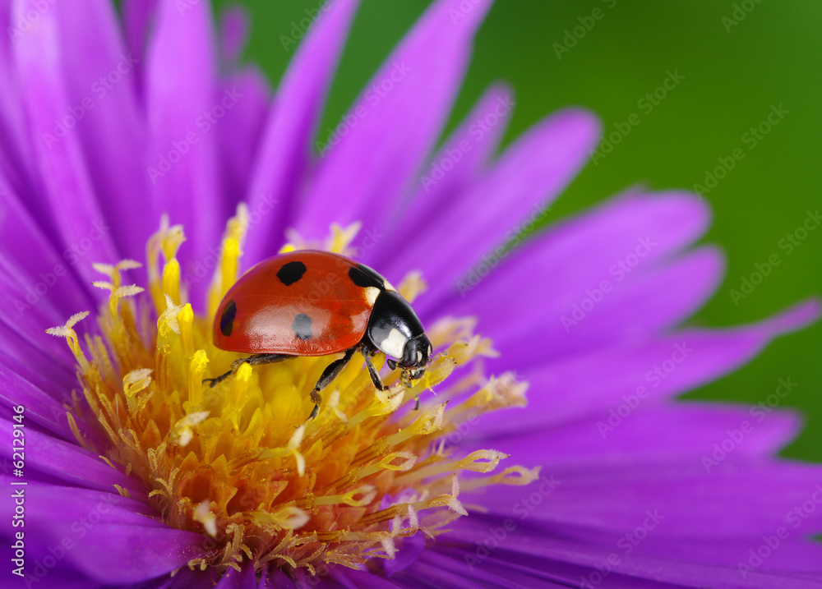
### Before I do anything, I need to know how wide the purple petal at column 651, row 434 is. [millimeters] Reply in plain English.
The width of the purple petal at column 651, row 434 is 2 mm.

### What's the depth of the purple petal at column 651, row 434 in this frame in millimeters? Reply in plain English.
The purple petal at column 651, row 434 has a depth from the camera of 41 mm.

